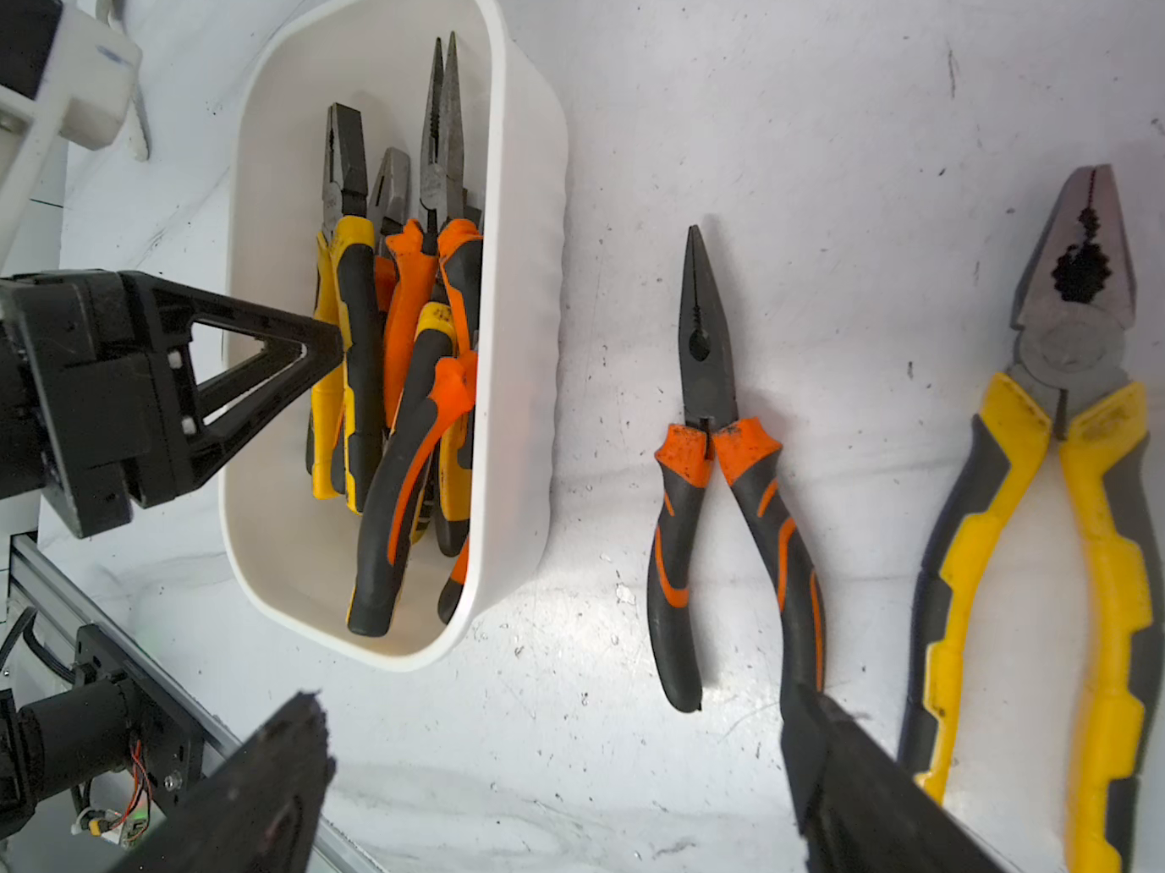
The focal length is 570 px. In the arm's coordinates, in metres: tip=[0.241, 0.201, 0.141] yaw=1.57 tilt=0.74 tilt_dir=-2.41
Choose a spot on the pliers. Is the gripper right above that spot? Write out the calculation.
Pliers: pixel (1064, 392)
Where the gripper would land: (747, 575)
Error right in the picture ≈ 0.086 m
Error up in the picture ≈ 0.057 m
Picture right, in the arm's axes = (cos(yaw), sin(yaw)) = (cos(1.57), sin(1.57)) = (0.001, 1.000)
Picture up, in the arm's axes = (-sin(yaw), cos(yaw)) = (-1.000, 0.001)
Move = error right × picture right + error up × picture up = 0.086 × (0.001, 1.000) + 0.057 × (-1.000, 0.001) = (-0.057, 0.086) m
New position = tip + move = (0.241, 0.201) + (-0.057, 0.086) = (0.184, 0.287) m
Distance to move = √((-0.057)² + 0.086²) = 0.103 m
Lined up (within 0.02 m)? 0.103 ≥ 0.02, so no
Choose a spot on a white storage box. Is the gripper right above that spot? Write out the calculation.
White storage box: pixel (354, 54)
Where the gripper would land: (747, 575)
Error right in the picture ≈ -0.159 m
Error up in the picture ≈ 0.206 m
Picture right, in the arm's axes = (cos(yaw), sin(yaw)) = (cos(1.57), sin(1.57)) = (0.001, 1.000)
Picture up, in the arm's axes = (-sin(yaw), cos(yaw)) = (-1.000, 0.001)
Move = error right × picture right + error up × picture up = -0.159 × (0.001, 1.000) + 0.206 × (-1.000, 0.001) = (-0.206, -0.159) m
New position = tip + move = (0.241, 0.201) + (-0.206, -0.159) = (0.035, 0.042) m
Distance to move = √((-0.206)² + (-0.159)²) = 0.260 m
Lined up (within 0.02 m)? 0.260 ≥ 0.02, so no
